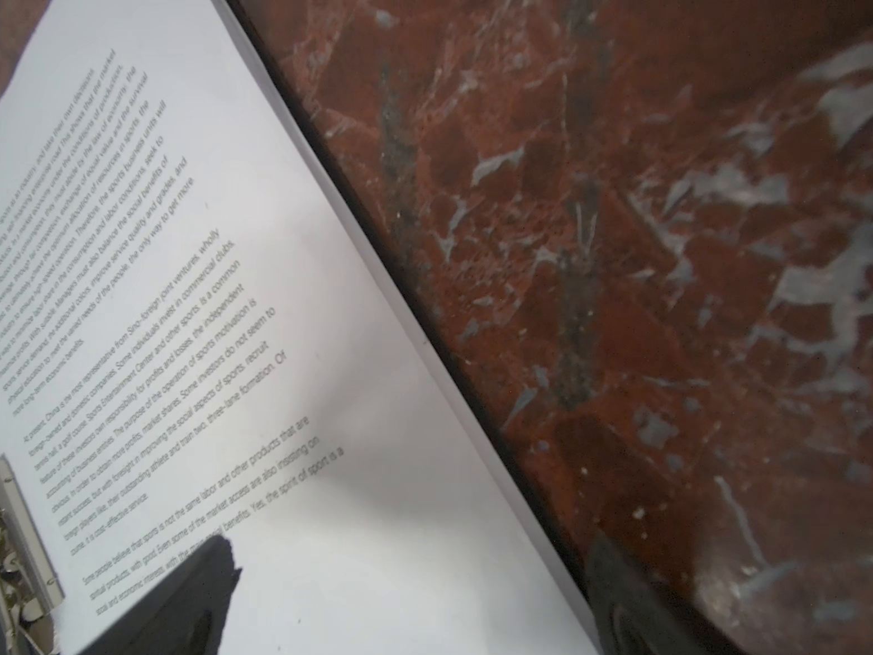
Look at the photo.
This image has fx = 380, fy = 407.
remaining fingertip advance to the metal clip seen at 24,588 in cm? ~5.0 centimeters.
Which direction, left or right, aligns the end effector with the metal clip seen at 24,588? Left.
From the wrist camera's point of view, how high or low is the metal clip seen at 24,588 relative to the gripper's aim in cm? 9.3 centimeters down.
